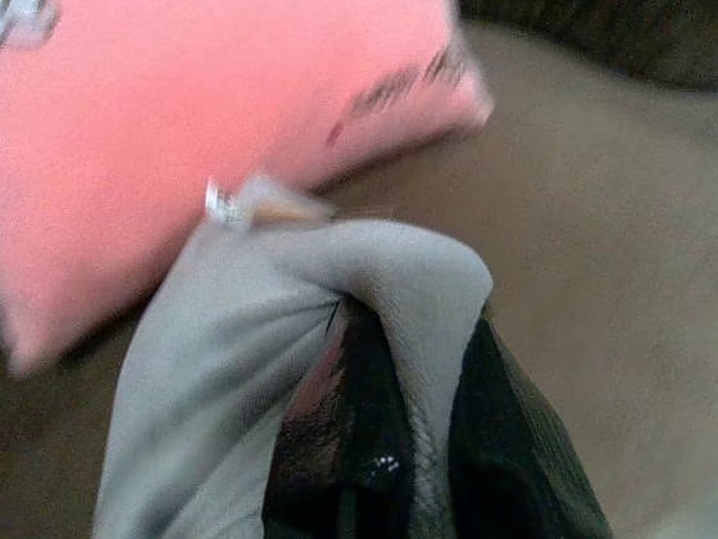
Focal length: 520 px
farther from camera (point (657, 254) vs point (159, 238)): point (657, 254)
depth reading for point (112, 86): 27.6 centimetres
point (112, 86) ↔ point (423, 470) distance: 28.1 centimetres
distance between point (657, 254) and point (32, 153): 41.6 centimetres
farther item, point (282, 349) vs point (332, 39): point (332, 39)
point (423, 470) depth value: 6.3 centimetres
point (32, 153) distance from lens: 26.8 centimetres
